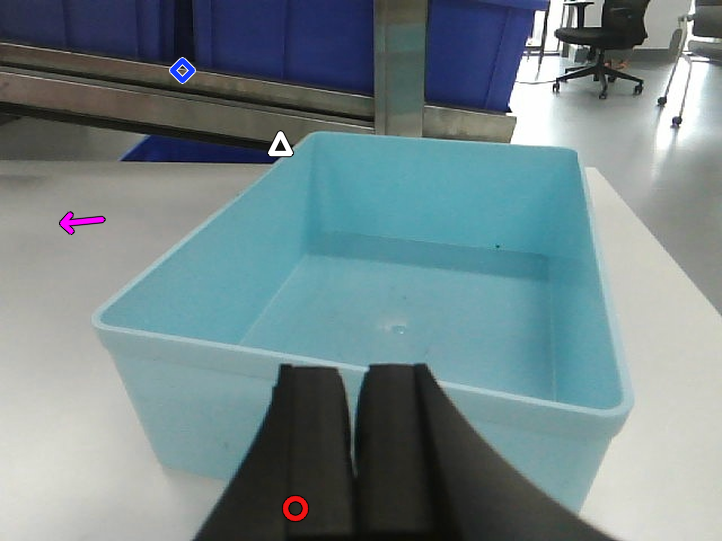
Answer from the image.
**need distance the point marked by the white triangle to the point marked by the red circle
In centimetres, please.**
70.3 centimetres

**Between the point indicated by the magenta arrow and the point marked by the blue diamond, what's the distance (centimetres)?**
25.0 centimetres

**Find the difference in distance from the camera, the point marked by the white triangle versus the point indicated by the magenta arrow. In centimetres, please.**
13.2 centimetres

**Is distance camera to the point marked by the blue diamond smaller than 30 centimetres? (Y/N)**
N

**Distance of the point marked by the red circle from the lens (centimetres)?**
7.1 centimetres

